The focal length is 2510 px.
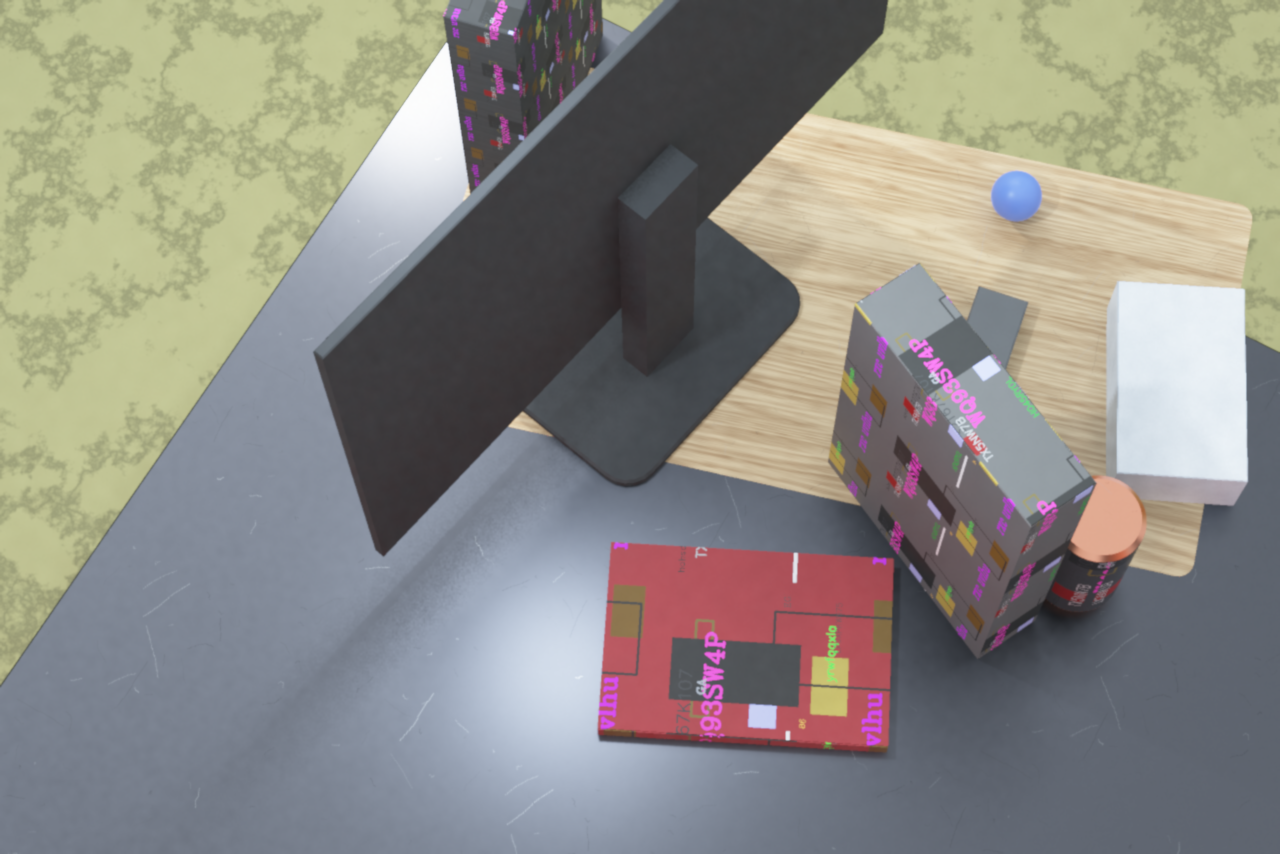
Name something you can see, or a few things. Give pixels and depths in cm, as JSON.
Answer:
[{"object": "book", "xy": [747, 647], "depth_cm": 186.5}]

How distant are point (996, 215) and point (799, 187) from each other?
0.523 ft

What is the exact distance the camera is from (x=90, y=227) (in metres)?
2.795

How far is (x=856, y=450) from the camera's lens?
6.072 ft

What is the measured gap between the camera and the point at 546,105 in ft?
6.351

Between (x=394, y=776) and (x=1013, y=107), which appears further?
(x=1013, y=107)

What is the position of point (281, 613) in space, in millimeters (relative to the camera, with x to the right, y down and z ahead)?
(-270, 141, 1893)

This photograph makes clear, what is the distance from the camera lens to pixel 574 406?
194.4 cm

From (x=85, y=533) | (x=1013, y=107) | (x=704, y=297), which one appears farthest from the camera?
(x=1013, y=107)

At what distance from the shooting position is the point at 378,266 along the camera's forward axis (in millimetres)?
2002

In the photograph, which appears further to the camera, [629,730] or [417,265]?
[629,730]

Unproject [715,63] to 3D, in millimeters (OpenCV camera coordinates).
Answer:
(51, -246, 1698)

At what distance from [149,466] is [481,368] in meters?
1.061

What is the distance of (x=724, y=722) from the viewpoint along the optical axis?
1.844 m

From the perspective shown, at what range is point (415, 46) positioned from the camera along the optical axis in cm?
287.9

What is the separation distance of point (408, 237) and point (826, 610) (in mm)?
455

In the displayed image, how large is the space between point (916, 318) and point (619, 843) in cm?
45.4

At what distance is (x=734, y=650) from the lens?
6.117 feet
